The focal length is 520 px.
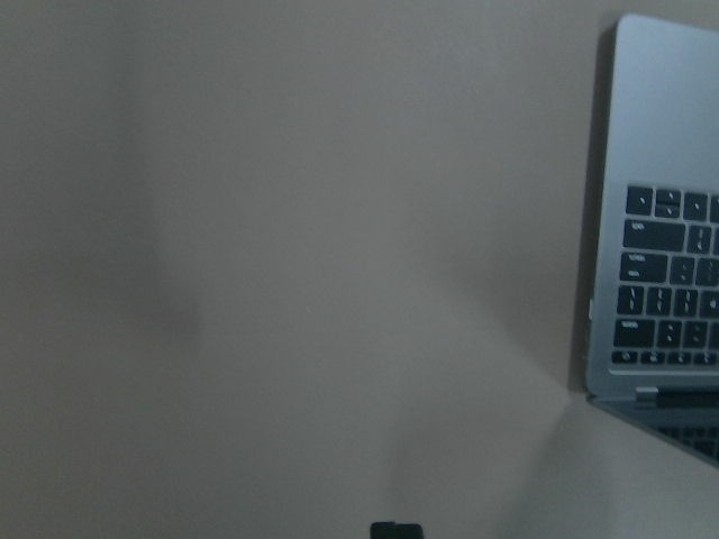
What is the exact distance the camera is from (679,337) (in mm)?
300

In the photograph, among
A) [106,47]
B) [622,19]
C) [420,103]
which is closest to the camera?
[106,47]

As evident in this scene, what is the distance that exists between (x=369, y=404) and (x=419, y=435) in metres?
0.03

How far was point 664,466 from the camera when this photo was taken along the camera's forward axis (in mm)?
313

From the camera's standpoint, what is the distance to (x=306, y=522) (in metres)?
0.26

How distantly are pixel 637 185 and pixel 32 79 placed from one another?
302mm

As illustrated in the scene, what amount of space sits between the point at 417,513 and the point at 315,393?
0.284 feet

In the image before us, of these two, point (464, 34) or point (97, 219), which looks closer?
point (97, 219)

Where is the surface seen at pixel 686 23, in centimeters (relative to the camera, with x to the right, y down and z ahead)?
(18.8, -14.4, 29.9)

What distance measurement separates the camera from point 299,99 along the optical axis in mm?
247

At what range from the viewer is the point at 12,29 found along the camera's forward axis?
21.7 cm

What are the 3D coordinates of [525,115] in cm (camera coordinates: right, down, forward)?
(8.7, -8.3, 27.6)

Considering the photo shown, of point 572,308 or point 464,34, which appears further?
point 572,308

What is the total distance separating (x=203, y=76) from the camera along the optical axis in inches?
9.29

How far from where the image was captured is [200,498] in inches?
9.65

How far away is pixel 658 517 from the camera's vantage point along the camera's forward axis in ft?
1.03

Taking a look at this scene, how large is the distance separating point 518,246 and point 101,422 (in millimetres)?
221

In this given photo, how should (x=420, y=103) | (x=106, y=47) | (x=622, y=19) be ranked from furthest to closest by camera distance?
(x=622, y=19)
(x=420, y=103)
(x=106, y=47)

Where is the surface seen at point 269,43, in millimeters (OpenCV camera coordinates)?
(-42, -106, 242)

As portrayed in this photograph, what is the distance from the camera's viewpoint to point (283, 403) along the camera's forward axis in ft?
0.83

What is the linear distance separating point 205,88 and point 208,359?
124 millimetres

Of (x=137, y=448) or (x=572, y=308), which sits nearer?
(x=137, y=448)

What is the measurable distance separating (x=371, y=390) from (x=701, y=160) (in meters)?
0.23
